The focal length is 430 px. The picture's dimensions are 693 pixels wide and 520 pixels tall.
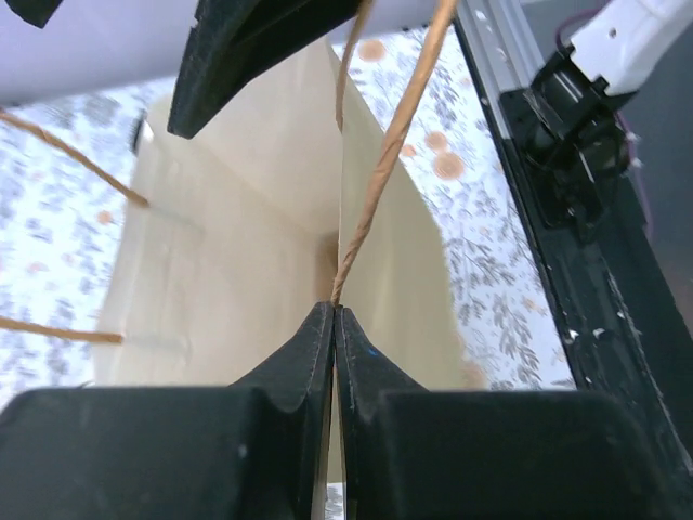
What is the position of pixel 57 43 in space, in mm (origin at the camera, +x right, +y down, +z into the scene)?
(-393, -308, 588)

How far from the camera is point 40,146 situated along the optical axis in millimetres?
599

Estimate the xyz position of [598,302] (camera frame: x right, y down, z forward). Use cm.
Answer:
(28.6, 4.3, 46.3)

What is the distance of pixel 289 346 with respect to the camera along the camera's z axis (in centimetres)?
10.3

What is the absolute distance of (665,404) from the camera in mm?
422

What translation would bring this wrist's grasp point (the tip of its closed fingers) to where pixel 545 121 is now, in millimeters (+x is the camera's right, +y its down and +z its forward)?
(216, -165, 287)

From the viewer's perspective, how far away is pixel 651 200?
498mm

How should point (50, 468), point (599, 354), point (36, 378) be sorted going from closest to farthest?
1. point (50, 468)
2. point (599, 354)
3. point (36, 378)

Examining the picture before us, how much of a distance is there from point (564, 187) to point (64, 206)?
63.6 centimetres

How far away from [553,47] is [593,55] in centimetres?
25.4

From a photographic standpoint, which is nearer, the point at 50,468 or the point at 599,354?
the point at 50,468

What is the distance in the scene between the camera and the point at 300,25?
0.136 meters

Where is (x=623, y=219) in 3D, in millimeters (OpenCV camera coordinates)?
(332, -52, 490)

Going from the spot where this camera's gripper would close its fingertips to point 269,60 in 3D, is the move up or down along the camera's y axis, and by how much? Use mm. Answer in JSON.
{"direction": "up", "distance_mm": 85}

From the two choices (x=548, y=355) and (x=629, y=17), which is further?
(x=548, y=355)

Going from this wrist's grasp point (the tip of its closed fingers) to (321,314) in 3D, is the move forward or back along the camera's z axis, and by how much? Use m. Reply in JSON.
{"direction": "back", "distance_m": 0.020}

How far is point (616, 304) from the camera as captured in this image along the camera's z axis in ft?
1.509

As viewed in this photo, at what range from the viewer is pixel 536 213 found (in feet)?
1.644

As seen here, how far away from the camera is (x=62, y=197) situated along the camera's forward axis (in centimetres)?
56.7

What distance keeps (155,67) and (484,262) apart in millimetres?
557

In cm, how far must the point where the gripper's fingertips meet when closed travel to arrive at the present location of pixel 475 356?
34.9

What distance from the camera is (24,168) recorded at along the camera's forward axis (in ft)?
1.931

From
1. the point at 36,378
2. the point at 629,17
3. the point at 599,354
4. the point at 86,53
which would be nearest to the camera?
the point at 629,17

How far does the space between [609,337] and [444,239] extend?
0.203m

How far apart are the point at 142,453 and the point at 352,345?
2.94 inches

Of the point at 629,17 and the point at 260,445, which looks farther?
the point at 629,17

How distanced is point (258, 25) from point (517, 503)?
0.125 metres
